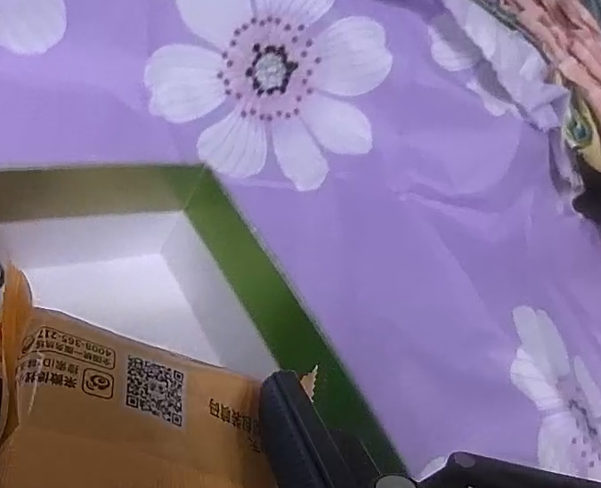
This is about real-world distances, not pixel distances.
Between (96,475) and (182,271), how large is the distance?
22.1 centimetres

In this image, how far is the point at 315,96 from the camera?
511mm

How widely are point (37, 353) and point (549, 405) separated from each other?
0.45 meters

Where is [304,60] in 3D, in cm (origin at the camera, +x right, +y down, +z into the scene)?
(1.0, -17.1, 50.0)

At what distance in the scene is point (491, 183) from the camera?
0.59m

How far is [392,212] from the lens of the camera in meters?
0.49

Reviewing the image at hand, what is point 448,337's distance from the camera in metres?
0.41

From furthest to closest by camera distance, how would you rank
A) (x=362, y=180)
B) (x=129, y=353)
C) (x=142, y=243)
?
(x=362, y=180) → (x=142, y=243) → (x=129, y=353)

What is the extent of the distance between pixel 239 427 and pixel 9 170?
15.4cm

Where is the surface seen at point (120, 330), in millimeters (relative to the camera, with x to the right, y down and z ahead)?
(-89, 44, 262)

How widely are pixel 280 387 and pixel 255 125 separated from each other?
386 mm

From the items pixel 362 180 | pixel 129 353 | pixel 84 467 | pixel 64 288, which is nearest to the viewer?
pixel 84 467

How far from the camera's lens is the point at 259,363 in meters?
0.26

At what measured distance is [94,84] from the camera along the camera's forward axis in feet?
1.33

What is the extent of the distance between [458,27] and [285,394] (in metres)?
0.53

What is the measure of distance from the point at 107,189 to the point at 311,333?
11.6 cm

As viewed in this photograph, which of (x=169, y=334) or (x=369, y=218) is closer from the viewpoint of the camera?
(x=169, y=334)

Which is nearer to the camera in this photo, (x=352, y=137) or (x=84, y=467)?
(x=84, y=467)

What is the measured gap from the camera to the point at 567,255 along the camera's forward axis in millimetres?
714

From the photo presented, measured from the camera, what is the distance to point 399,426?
319 millimetres

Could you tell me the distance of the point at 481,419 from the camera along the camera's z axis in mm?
367

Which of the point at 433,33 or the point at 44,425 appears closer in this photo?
the point at 44,425

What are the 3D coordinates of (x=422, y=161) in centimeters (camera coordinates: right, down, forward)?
(12.8, -8.2, 55.2)
